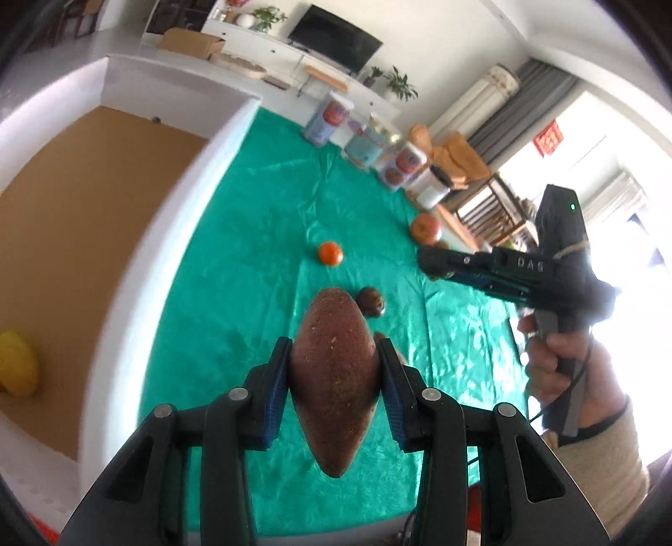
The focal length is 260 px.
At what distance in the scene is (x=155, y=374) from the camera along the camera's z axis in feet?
0.564

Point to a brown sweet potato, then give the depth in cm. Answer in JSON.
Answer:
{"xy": [334, 377], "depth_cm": 9.3}

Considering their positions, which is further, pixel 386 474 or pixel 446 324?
pixel 446 324

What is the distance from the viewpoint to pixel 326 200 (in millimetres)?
431

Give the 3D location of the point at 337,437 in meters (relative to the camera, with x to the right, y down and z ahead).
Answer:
(0.002, 0.060, 0.085)

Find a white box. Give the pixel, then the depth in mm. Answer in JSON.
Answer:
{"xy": [125, 253], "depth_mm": 196}

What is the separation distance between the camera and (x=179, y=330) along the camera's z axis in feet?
0.669

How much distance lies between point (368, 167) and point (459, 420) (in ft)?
1.931

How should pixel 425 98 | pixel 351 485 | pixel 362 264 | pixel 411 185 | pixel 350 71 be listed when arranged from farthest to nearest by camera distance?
1. pixel 425 98
2. pixel 350 71
3. pixel 411 185
4. pixel 362 264
5. pixel 351 485

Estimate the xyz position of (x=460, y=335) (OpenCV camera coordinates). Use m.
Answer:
(0.257, 0.114, 0.467)

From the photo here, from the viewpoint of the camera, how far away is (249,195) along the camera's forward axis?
0.336 meters

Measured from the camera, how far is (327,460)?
0.083 meters

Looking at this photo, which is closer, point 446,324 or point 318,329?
point 318,329

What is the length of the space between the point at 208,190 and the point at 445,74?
3.160m

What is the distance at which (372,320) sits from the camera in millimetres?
348

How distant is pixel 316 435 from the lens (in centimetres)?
8.6

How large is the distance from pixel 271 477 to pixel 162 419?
0.178 m

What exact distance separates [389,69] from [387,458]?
10.232 ft

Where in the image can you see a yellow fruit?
(17,369)

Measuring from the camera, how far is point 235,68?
1711mm
